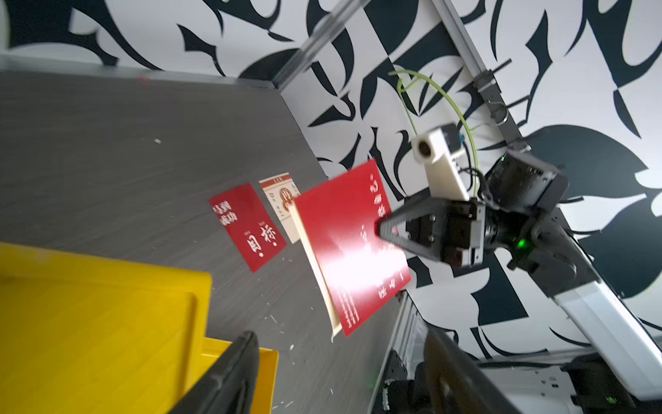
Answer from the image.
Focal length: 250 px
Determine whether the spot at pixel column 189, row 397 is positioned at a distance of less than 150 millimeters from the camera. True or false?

True

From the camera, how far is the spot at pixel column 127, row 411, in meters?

Maybe 0.116 meters.

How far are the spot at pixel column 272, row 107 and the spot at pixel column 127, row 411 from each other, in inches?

Just about 26.7 inches.

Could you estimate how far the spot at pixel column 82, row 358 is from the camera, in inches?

The camera is 4.4 inches from the spot at pixel column 82, row 358.

